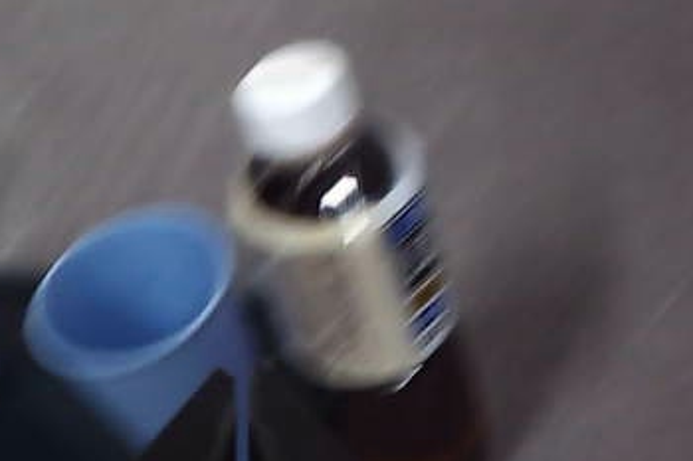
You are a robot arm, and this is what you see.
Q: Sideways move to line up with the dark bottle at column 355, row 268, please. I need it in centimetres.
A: 3 to the right
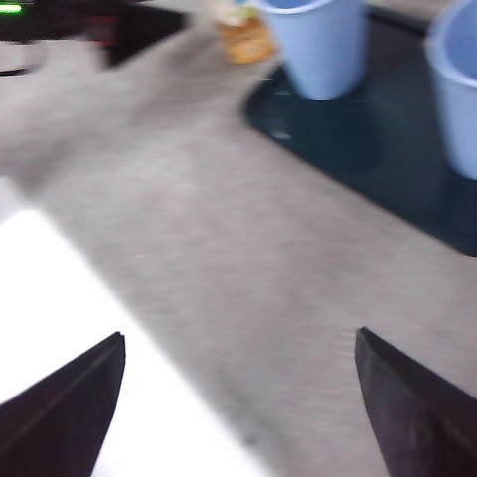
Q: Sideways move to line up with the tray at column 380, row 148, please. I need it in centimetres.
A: 11 to the right
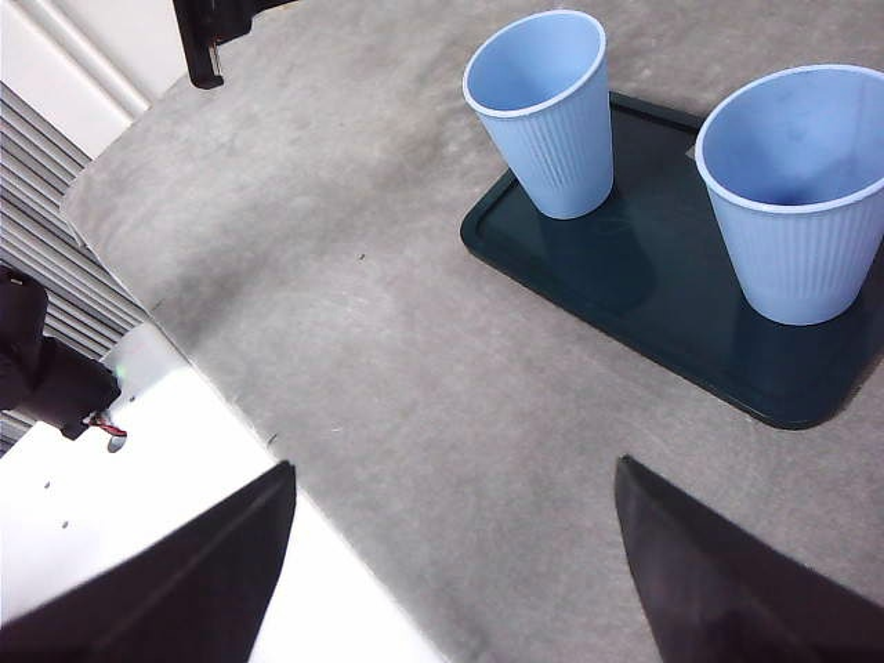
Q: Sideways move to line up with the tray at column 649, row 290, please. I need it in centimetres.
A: 12 to the right
